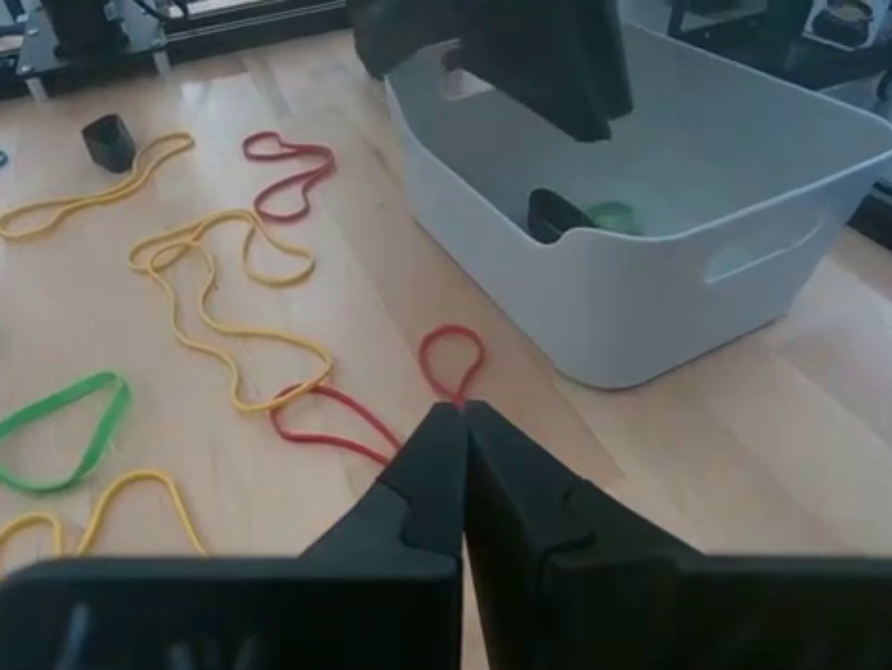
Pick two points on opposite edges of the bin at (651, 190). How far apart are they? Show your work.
True size ≈ 20.2 cm
Edges: (391, 118), (807, 278)
Apparent size = √((807 - 391)² + (278 - 118)²) = 446 px
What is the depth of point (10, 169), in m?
0.440
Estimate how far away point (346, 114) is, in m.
0.466
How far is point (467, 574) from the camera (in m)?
0.207
